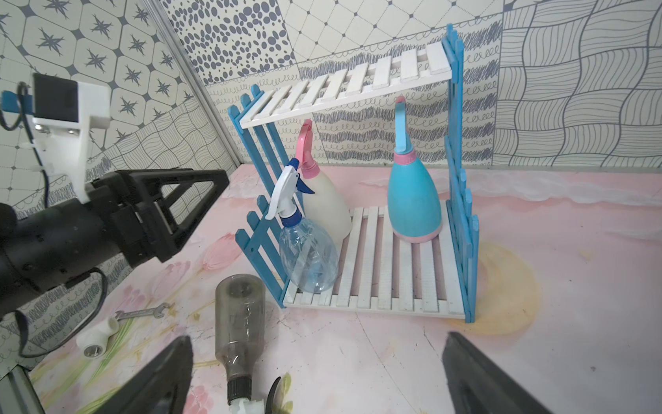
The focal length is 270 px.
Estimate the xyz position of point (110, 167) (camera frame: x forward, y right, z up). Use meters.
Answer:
(0.651, -0.575, 0.096)

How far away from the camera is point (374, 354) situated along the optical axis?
1.224 feet

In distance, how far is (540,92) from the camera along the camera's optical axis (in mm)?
475

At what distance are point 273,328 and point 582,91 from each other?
624 mm

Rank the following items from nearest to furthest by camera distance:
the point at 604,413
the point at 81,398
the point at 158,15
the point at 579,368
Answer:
the point at 604,413 → the point at 579,368 → the point at 81,398 → the point at 158,15

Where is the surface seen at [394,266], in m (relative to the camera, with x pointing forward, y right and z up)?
(0.449, 0.103, -0.091)

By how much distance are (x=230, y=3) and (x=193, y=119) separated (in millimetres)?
363

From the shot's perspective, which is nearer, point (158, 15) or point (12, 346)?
point (12, 346)

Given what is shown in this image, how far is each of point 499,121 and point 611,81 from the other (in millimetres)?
148

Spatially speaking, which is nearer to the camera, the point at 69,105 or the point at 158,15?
the point at 69,105

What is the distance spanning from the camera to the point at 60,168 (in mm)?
196

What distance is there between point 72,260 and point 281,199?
0.22 meters

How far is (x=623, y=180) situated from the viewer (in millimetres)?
461

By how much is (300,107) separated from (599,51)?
1.501ft

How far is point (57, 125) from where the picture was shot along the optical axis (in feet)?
0.61

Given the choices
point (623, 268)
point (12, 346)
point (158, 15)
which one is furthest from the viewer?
point (158, 15)

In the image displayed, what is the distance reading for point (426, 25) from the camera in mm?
477

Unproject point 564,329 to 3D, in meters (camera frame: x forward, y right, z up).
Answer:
(0.338, 0.277, -0.136)

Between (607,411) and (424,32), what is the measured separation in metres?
0.53

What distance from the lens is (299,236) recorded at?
1.272 ft

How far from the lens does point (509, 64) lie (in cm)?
46.6

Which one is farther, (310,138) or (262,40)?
(262,40)

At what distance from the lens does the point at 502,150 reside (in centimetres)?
56.6
